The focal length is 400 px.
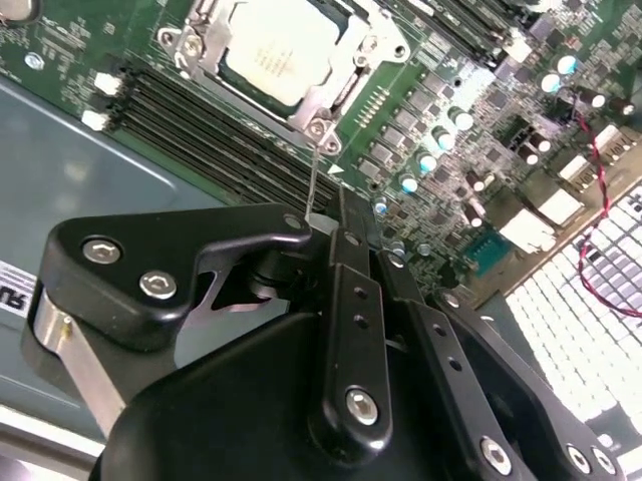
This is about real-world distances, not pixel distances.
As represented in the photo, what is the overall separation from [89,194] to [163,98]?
0.224 ft

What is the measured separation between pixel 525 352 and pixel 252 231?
0.490ft

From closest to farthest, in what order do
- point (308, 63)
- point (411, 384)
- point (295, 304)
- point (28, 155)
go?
point (411, 384) → point (295, 304) → point (308, 63) → point (28, 155)

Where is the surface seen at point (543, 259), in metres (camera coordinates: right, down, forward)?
(0.113, 0.010, 0.200)

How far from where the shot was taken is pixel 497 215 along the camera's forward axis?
210mm

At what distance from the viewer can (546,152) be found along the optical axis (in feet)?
0.673

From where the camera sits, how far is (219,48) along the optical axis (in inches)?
7.14

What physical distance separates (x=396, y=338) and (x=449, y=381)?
22 mm

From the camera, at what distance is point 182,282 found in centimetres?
7.6

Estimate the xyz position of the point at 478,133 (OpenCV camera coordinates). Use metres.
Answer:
(0.082, -0.054, 0.203)

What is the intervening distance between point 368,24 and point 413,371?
0.501 ft

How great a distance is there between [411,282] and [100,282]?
81mm

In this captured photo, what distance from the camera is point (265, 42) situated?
0.585 feet

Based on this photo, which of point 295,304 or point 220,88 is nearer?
point 295,304

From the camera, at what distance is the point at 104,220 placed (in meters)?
0.080

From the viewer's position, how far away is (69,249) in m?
0.069

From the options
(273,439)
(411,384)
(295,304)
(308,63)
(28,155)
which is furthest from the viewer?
(28,155)

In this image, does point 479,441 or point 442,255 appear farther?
point 442,255

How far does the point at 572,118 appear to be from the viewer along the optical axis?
0.587ft

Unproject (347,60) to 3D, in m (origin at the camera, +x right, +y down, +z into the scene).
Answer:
(0.013, -0.082, 0.182)

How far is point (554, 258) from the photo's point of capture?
0.642 ft

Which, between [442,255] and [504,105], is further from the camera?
[442,255]

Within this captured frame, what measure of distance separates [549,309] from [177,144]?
0.203m
